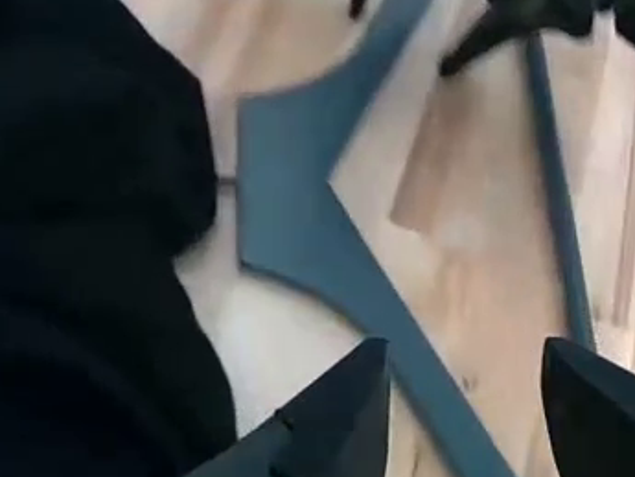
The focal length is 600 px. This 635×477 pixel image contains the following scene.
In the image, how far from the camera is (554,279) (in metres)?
0.261

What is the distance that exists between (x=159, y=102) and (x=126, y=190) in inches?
1.50

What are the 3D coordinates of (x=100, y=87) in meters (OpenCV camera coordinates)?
(-0.071, -0.050, 0.214)

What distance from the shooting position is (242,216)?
0.240 metres

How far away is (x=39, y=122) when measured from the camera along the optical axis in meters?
0.198

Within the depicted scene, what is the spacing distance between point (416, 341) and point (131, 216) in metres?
0.116

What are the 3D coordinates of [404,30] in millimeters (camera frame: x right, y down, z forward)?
(42, -100, 287)

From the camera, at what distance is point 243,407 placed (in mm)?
218

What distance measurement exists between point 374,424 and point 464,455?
0.538 feet

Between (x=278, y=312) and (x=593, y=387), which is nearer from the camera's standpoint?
(x=593, y=387)

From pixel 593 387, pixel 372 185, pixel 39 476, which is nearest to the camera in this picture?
pixel 593 387

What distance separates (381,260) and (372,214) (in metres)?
0.020

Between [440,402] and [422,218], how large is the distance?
3.09 inches

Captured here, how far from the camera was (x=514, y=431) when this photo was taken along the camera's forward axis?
0.234 metres

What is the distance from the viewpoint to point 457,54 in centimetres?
27.7

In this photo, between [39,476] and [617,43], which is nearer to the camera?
[39,476]

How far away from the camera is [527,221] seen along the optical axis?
26.7cm

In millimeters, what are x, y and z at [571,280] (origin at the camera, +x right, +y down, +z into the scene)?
(118, 19, 262)

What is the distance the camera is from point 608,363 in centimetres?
8.6

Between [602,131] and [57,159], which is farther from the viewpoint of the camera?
[602,131]

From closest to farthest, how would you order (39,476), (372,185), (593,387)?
(593,387) < (39,476) < (372,185)

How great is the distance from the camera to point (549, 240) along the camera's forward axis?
10.50 inches
